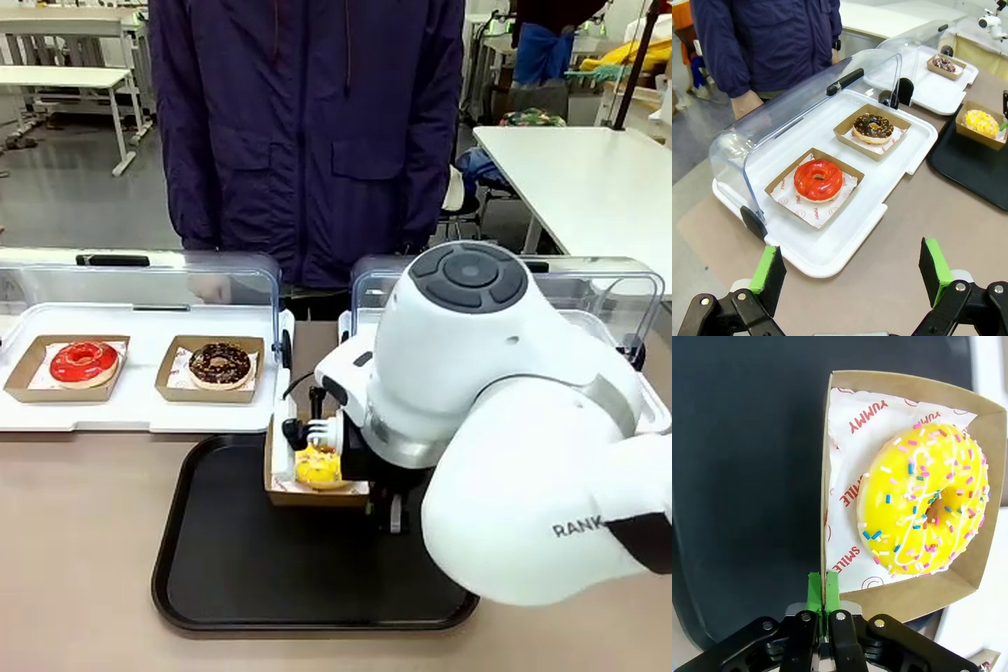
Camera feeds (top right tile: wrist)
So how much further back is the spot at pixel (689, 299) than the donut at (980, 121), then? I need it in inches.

Approx. 18.9 in.

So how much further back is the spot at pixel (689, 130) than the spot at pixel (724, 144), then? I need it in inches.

Approx. 62.5 in.

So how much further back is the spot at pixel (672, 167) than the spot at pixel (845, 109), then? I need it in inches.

Approx. 38.2 in.

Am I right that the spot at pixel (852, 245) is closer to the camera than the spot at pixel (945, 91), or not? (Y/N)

Y.

